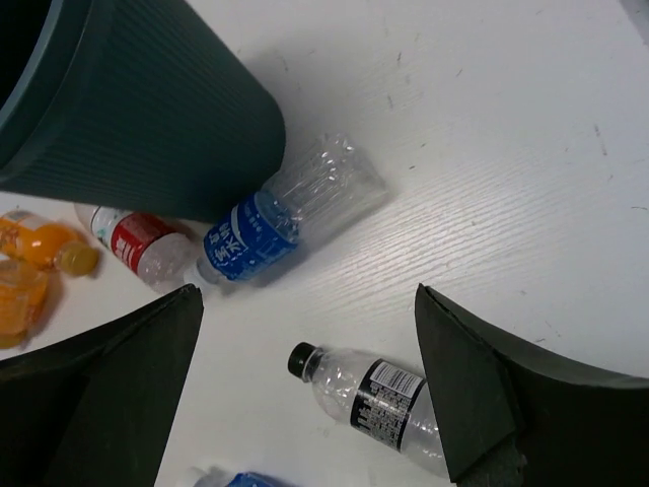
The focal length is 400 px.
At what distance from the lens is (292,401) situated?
0.372 m

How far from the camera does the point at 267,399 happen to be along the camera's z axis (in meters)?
0.383

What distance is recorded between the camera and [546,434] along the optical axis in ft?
0.206

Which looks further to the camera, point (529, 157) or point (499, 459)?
point (529, 157)

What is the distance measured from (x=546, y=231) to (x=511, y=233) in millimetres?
24

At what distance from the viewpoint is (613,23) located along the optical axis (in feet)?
0.995

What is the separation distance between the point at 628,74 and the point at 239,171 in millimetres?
317

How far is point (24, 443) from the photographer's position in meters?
0.063

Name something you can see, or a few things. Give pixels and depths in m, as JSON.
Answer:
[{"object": "red-label bottle", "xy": [143, 245], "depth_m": 0.396}, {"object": "blue-label bottle", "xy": [275, 217], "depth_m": 0.343}, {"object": "dark-label bottle", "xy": [380, 401], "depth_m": 0.282}]

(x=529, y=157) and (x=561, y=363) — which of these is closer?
(x=561, y=363)

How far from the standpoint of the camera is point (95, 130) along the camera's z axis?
228mm

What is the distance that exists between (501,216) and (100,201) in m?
0.313

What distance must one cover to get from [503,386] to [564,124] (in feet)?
0.995

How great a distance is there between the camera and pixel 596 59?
0.999 feet

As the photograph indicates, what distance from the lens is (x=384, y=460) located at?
0.330 metres

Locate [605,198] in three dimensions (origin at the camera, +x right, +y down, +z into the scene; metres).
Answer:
(0.207, -0.038, 0.290)

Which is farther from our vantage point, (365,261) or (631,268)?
(365,261)

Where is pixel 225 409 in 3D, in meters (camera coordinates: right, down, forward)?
(-0.101, 0.162, 0.401)
